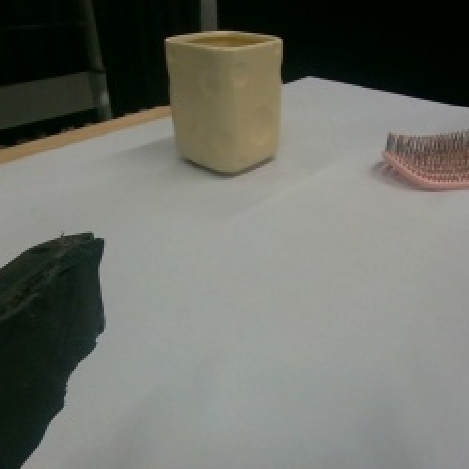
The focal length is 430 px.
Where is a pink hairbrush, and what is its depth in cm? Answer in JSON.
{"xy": [454, 161], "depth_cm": 39.4}
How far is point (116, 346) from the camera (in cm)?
21.6
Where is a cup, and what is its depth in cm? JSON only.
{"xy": [221, 63], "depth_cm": 33.0}
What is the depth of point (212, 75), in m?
0.337
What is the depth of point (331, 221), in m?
0.325
